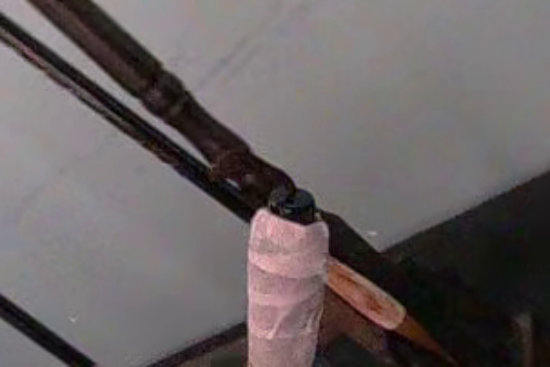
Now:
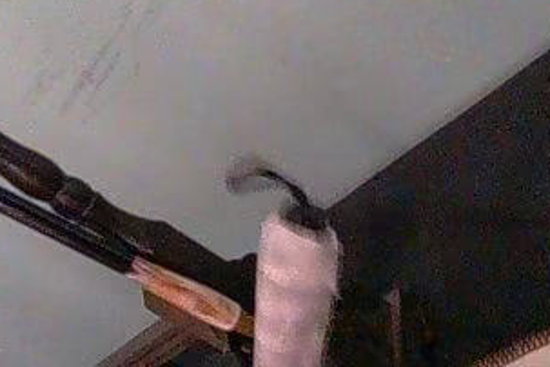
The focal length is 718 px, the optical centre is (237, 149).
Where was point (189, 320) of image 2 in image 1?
[349, 314]
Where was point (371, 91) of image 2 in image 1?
[505, 113]
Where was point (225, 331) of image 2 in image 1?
[386, 330]
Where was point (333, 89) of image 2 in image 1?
[466, 107]
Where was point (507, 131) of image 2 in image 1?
out of view
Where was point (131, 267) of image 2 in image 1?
hidden
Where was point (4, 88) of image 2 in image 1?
hidden
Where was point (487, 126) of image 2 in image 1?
out of view
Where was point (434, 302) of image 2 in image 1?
out of view
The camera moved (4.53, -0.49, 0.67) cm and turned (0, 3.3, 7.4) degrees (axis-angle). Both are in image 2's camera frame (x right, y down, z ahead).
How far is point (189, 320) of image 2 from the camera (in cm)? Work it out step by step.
Same point in image 1: (349, 314)
Lens distortion: small
With the camera's turn undone = (349, 314) rotated by (0, -3.3, -7.4) degrees = (327, 300)
Parallax in x = 327 - 189 = 138 px
Pixels from centre = 327 - 237 = 90 px
Depth = (focal length · move right - pixels from centre · move ahead) / parallax = (718 · 4.53 - 90 · 0.67) / 138 = (3252.54 - 60.3) / 138 = 3192.24 / 138 = 23.1 cm
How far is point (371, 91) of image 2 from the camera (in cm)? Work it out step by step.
Same point in image 1: (505, 113)
Lens distortion: small
With the camera's turn undone = (505, 113) rotated by (0, -3.3, -7.4) degrees = (452, 83)
Parallax in x = 452 - 371 = 81 px
Pixels from centre = 452 - 237 = 215 px
Depth = (focal length · move right - pixels from centre · move ahead) / parallax = (718 · 4.53 - 215 · 0.67) / 81 = (3252.54 - 144.05) / 81 = 3108.49 / 81 = 38.4 cm
